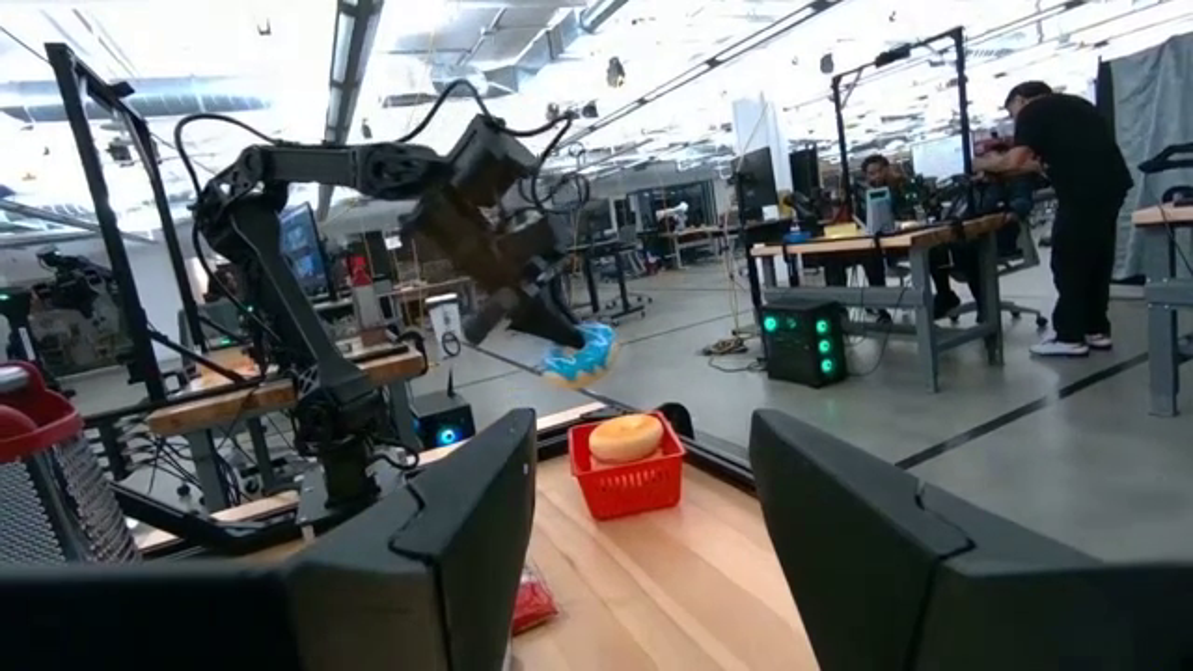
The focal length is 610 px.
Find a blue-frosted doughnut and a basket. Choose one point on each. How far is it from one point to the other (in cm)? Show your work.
Blue-frosted doughnut: at (573, 366), depth ≈ 60.5 cm
Basket: at (630, 487), depth ≈ 58.9 cm
Difference in the image plane ≈ 13.0 cm
Depth difference = 60.5 - 58.9 = 1.6 cm
Straight-line distance = sqrt(difference in the image plane^2 + depth difference^2) = sqrt(13.0^2 + 1.6^2) = 13.1 cm
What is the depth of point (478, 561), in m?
0.07
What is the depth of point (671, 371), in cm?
418.7
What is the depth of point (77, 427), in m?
0.51
